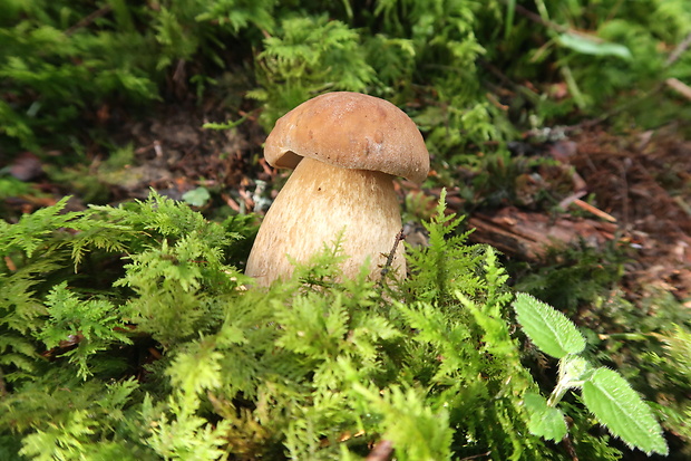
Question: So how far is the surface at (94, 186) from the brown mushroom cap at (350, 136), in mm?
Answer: That's roughly 189 mm.

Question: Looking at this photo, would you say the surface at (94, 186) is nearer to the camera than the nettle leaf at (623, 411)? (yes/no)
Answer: no

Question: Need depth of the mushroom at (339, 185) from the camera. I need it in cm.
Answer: Looks like 22.0 cm.

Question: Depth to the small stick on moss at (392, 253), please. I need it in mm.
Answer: Depth: 185 mm.

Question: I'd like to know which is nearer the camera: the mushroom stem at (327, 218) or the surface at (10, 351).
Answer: The surface at (10, 351), by the look of it.

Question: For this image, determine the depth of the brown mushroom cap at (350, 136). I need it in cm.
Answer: Close to 19.2 cm.

